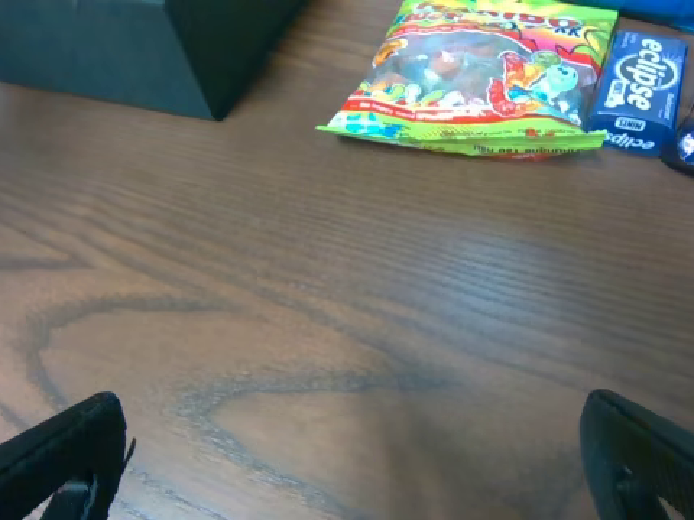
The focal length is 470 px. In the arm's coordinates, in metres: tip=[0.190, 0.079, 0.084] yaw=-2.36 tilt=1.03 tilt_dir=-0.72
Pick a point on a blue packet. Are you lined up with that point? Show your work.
Blue packet: at (686, 20)
Going straight down, the gripper lands at: (375, 495)
Gap right in the image ≈ 0.200 m
Gap up in the image ≈ 0.260 m
Image right, in the arm's axes = (cos(yaw), sin(yaw)) = (cos(-2.36), sin(-2.36)) = (-0.710, -0.704)
Image up, in the arm's axes = (-sin(yaw), cos(yaw)) = (0.704, -0.710)
Move = gap right × image right + gap up × image up = 0.200 × (-0.710, -0.704) + 0.260 × (0.704, -0.710) = (0.041, -0.325) m
Target = tip + move = (0.190, 0.079) + (0.041, -0.325) = (0.231, -0.246) m
Distance to move = √(0.041² + (-0.325)²) = 0.328 m
Lined up (within 0.02 m)? 0.328 ≥ 0.02, so no
